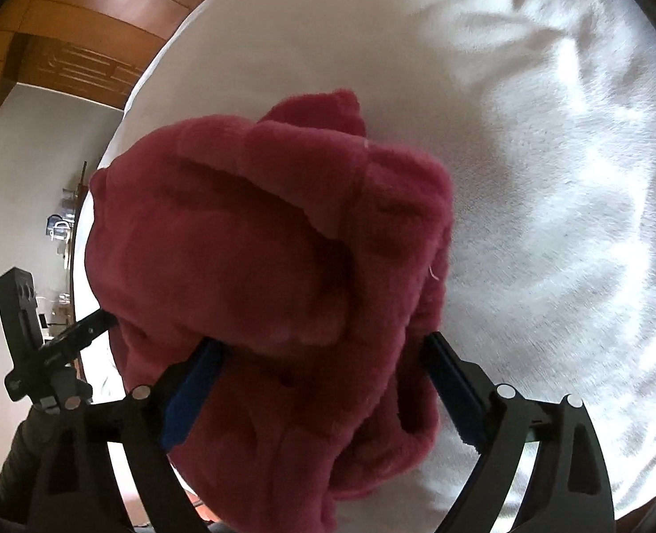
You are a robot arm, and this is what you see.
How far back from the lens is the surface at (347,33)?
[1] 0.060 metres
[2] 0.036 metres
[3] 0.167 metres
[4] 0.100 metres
3
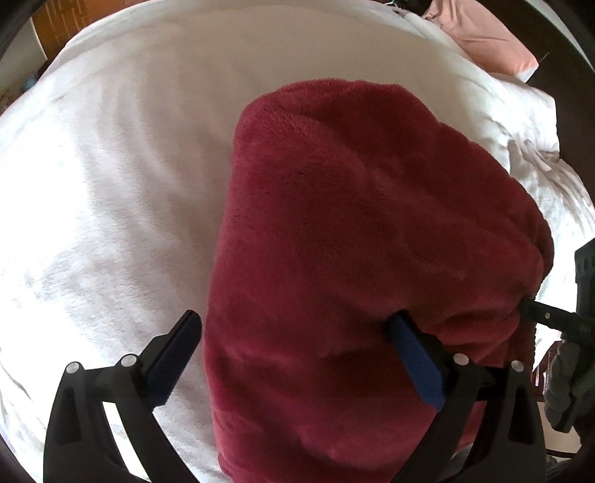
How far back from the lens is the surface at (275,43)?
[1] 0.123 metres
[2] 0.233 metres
2
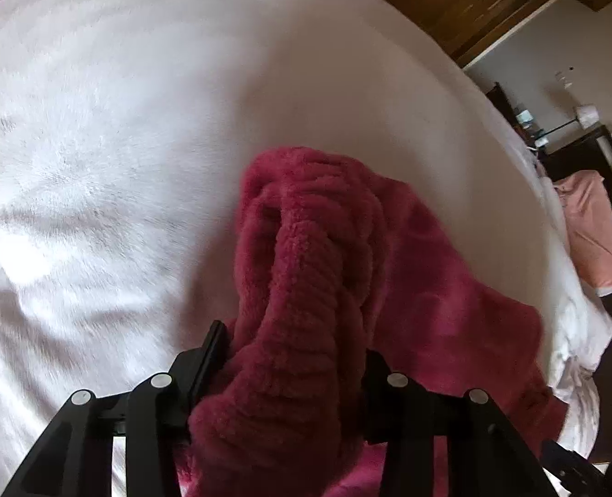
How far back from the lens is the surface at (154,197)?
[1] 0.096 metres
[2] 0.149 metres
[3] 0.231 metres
2
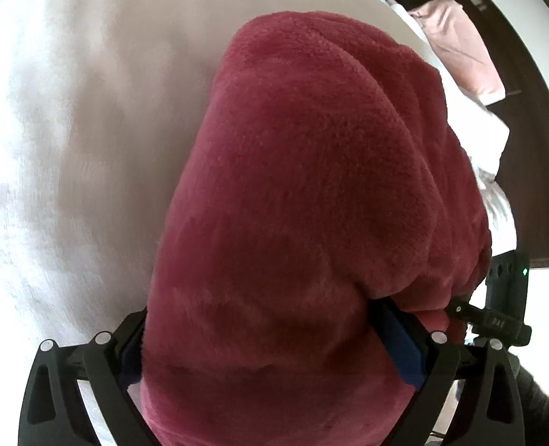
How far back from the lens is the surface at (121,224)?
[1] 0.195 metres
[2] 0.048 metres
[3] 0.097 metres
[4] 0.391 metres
3
